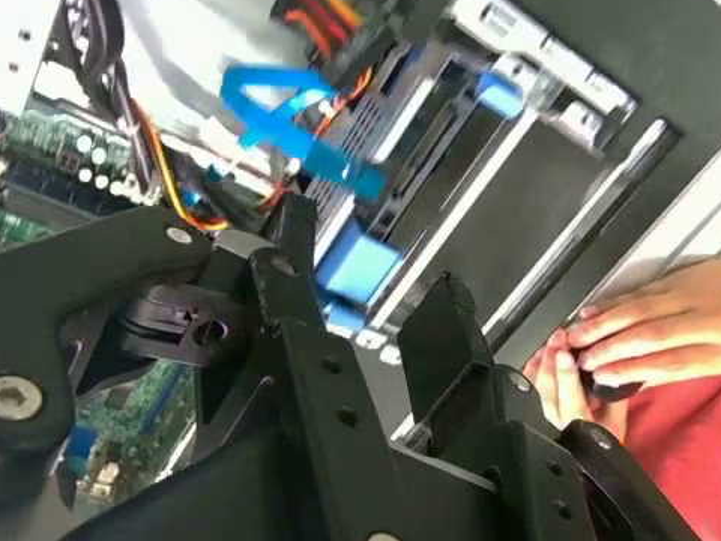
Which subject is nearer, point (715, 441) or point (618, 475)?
point (618, 475)

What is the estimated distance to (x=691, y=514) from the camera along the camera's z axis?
0.655 metres

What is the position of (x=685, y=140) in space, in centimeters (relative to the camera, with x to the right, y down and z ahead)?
(11.8, -4.7, 22.5)

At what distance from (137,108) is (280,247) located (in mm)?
186

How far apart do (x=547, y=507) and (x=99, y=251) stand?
0.076 meters

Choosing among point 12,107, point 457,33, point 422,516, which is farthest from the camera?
point 457,33

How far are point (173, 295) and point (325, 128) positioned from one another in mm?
203

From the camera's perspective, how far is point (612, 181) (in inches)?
9.24

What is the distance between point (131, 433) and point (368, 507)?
43.2 centimetres

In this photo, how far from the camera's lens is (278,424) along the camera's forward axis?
0.081m

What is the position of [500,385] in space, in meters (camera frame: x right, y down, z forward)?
(0.028, 0.023, 0.119)

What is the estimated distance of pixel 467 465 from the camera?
10.3 centimetres

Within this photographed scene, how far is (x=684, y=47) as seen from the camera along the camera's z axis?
0.673 feet

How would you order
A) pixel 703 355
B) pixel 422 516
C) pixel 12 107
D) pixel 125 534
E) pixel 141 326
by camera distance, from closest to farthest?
pixel 125 534
pixel 422 516
pixel 141 326
pixel 12 107
pixel 703 355

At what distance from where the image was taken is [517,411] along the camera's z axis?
4.46 inches

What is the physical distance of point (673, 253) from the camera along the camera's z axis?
1.629 ft

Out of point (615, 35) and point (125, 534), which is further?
point (615, 35)

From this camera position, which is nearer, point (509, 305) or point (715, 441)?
point (509, 305)

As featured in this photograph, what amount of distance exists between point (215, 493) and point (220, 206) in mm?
252

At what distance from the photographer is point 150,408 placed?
1.430 ft

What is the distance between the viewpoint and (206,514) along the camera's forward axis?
2.50 inches

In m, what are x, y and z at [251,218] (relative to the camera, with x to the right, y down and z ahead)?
(-0.057, -0.027, 0.311)

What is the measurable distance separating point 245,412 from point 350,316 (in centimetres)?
15.5
